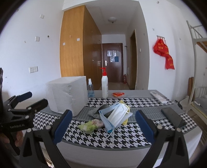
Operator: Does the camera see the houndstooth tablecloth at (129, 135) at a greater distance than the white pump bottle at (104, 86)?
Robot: No
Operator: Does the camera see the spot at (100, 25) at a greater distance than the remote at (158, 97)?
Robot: Yes
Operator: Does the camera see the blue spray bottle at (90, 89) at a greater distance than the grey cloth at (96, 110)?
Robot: Yes
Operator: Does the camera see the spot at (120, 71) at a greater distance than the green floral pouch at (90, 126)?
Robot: Yes
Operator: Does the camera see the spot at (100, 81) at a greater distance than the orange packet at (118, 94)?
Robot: Yes
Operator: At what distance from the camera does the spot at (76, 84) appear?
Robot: About 13.3 in.
